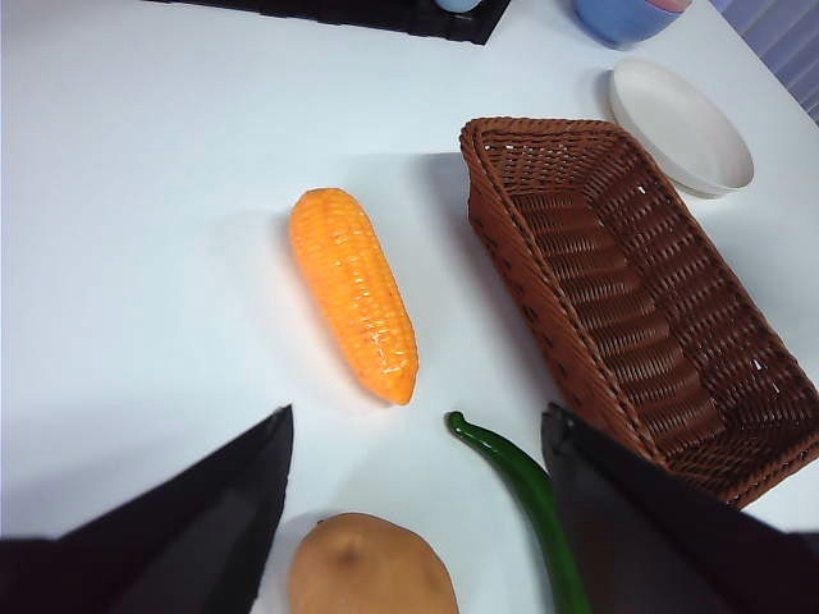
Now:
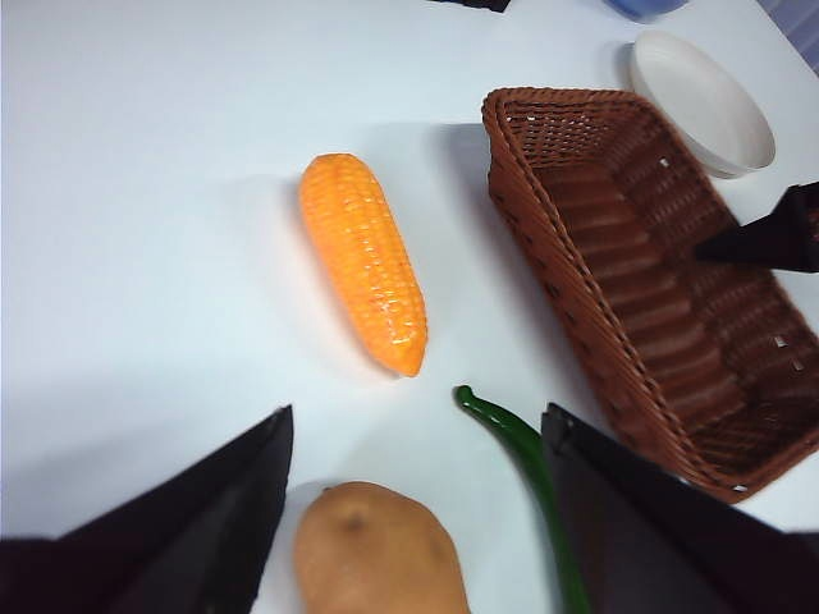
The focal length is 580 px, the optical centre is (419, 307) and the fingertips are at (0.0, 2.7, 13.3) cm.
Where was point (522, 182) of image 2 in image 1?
[500, 208]
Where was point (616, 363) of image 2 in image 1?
[591, 385]
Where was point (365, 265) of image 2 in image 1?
[355, 296]
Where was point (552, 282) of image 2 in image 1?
[529, 304]
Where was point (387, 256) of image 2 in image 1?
[376, 286]
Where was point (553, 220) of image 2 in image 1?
[529, 245]
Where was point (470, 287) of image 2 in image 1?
[452, 311]
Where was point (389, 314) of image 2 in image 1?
[380, 343]
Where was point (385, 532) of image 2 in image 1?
[379, 564]
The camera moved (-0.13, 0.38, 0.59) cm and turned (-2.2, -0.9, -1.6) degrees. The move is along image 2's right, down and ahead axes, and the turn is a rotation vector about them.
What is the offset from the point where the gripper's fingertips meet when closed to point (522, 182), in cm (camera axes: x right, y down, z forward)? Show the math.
Same point in image 1: (500, 208)
Lens distortion: small
Without the rotation = (500, 208) rotated by (2.2, 0.9, 1.6) degrees = (513, 187)
Parallax in x = 513 - 522 = -9 px, too small to triangulate
Depth by eye ≈ 34.8 cm
Right of the camera = (x - centre x) × depth / focal length = (522 - 419) × 34.8 / 580 = 6.2 cm
Down from the camera = (y - centre y) × depth / focal length = (182 - 307) × 34.8 / 580 = -7.5 cm
Offset = (right, down, depth) - fingertips = (6.2, -7.5, 34.8) - (0.0, 2.7, 13.3) = (6.2, -10.2, 21.5) cm
Between the fingers? no
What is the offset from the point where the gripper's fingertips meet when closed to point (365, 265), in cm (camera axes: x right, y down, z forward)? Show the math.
Same point in image 1: (355, 296)
Lens distortion: small
Without the rotation = (355, 296) rotated by (2.2, 0.9, 1.6) degrees = (365, 272)
Parallax in y = 272 - 265 = 7 px, too small to triangulate
Depth by eye ≈ 30.4 cm
Right of the camera = (x - centre x) × depth / focal length = (365 - 419) × 30.4 / 580 = -2.8 cm
Down from the camera = (y - centre y) × depth / focal length = (265 - 307) × 30.4 / 580 = -2.2 cm
Offset = (right, down, depth) - fingertips = (-2.8, -2.2, 30.4) - (0.0, 2.7, 13.3) = (-2.8, -4.9, 17.1) cm
Between the fingers? no
